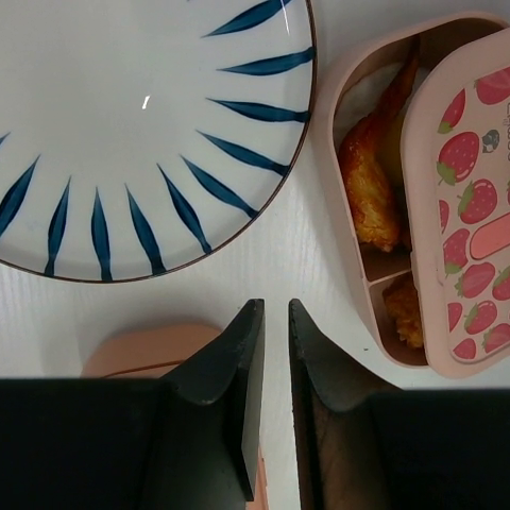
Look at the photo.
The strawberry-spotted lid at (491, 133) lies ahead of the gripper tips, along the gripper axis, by 8.3cm.
